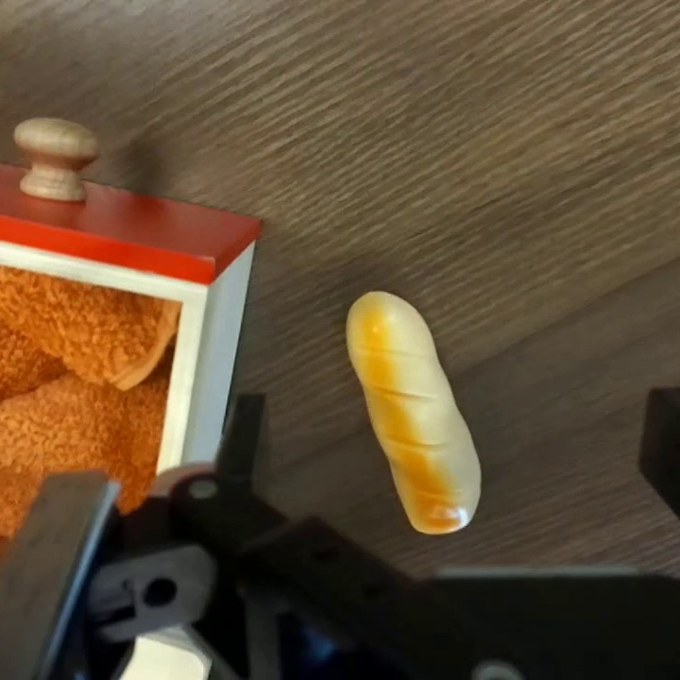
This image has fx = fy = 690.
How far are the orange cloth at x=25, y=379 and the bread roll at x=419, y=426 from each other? ~5.1 in
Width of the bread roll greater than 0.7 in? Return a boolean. true
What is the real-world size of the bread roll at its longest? ~3.9 in
